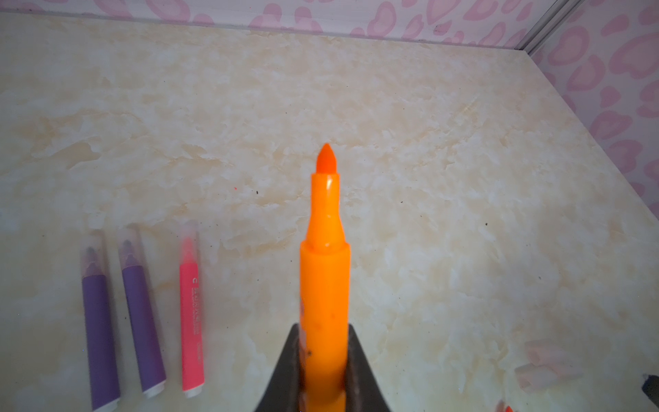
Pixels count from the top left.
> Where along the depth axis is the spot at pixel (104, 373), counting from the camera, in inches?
Looks like 7 in.
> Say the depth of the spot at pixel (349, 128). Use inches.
The camera is 13 in from the spot at pixel (349, 128).
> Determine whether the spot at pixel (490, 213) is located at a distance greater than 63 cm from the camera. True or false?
False
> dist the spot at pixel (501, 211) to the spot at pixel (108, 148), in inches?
Best guess: 20 in.
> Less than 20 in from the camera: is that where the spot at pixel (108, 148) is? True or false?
True
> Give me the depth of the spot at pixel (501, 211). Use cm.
Approximately 33 cm.
